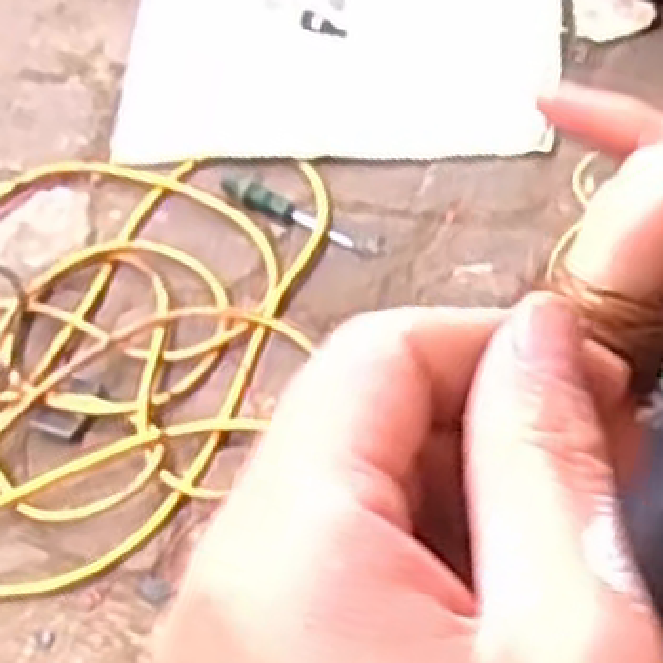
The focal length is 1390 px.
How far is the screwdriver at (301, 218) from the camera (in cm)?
110.5
